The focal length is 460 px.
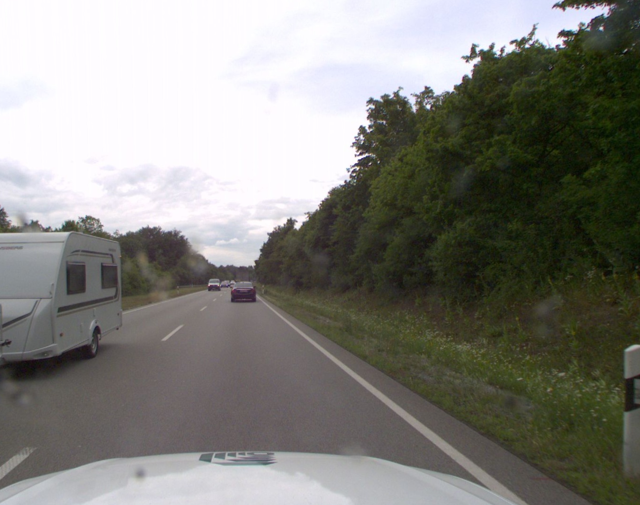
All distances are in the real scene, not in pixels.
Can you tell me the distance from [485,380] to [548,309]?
5.70 metres

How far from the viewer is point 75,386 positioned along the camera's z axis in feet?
19.9

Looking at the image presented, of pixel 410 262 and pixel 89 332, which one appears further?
pixel 410 262

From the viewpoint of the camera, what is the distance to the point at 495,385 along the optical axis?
749 centimetres

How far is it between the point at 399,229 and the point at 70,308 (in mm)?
14609

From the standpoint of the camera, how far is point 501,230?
15.3 m

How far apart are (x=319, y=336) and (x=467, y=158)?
25.4 ft

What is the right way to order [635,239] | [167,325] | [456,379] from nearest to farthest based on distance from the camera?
[456,379], [635,239], [167,325]

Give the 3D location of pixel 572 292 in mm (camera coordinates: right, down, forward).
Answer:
(5735, 976, 12142)

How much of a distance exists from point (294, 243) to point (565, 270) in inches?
1616

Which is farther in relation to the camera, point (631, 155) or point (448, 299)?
point (448, 299)

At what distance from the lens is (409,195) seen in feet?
65.4

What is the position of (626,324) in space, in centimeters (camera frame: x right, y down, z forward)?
(565, 139, 999)

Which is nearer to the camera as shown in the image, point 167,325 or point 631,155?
point 631,155

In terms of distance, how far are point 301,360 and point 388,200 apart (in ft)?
50.6

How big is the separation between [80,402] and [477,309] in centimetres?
1198

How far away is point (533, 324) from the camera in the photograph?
12.1 metres

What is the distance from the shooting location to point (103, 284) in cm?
943

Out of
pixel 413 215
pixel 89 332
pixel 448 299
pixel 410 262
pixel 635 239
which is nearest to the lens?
pixel 89 332

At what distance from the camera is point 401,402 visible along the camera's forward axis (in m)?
5.89

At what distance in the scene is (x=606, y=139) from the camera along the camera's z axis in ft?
37.8

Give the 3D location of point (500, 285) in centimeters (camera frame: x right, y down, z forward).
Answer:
(471, 93, 1361)

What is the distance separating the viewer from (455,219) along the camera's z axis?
1648 centimetres
